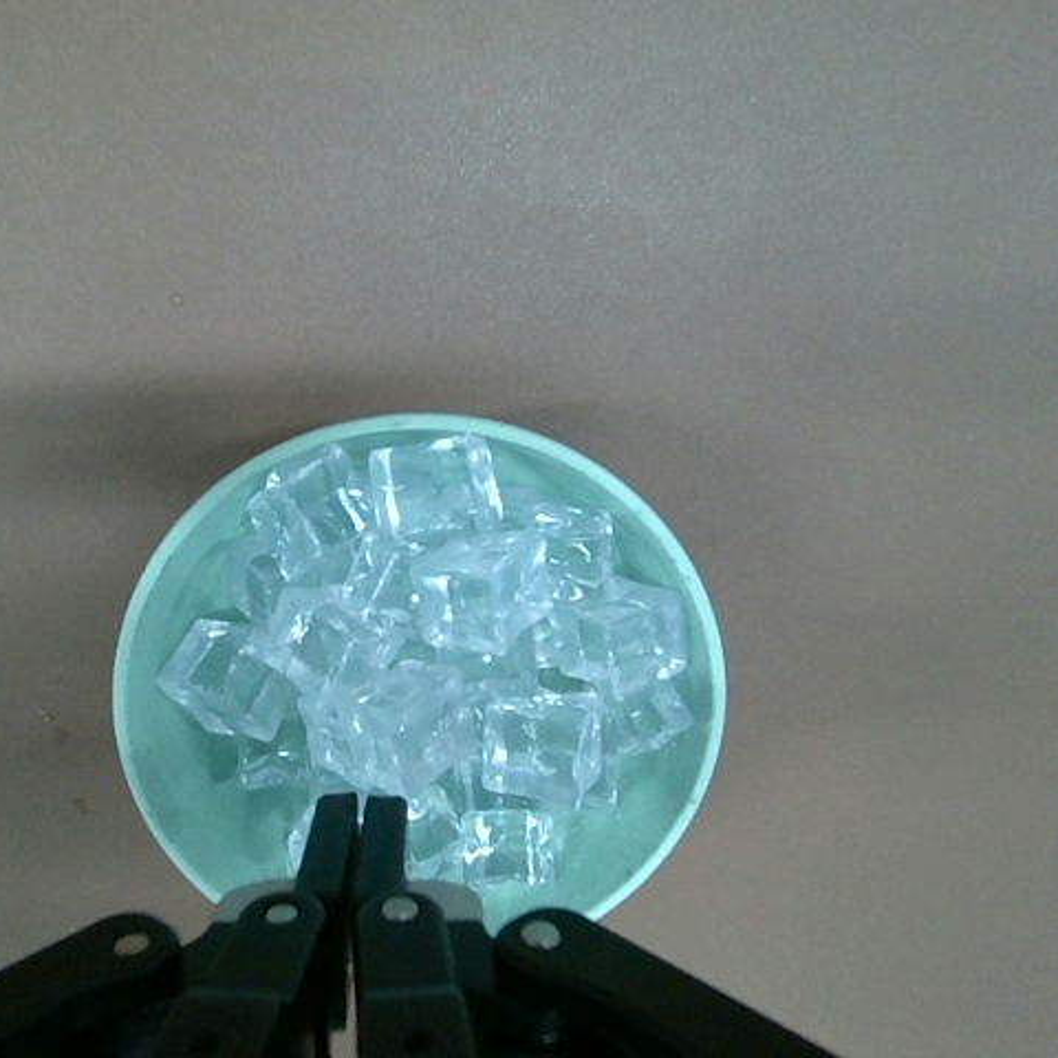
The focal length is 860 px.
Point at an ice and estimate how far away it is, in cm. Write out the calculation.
Pixel: (435, 490)
Endpoints: (373, 500), (495, 479)
Size in the image = √((495 − 373)² + (500 − 479)²) = 124 px
Actual size ≈ 2.6 cm
Distance = focal length × actual size ÷ size in the image = 860 × 2.6 ÷ 124 = 18.0 cm
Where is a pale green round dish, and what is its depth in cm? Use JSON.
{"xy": [223, 832], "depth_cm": 20.3}
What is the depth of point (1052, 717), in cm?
24.8
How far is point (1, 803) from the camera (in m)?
0.250
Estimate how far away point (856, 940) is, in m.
0.267
